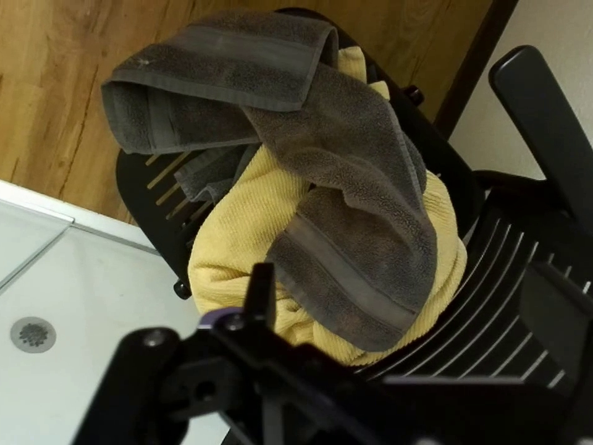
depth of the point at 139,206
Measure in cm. 70 cm
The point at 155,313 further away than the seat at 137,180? yes
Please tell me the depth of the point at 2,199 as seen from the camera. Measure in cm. 115 cm
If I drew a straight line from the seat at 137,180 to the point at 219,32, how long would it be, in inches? 10 in
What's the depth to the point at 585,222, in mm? 494 mm
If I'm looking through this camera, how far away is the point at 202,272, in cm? 66 cm
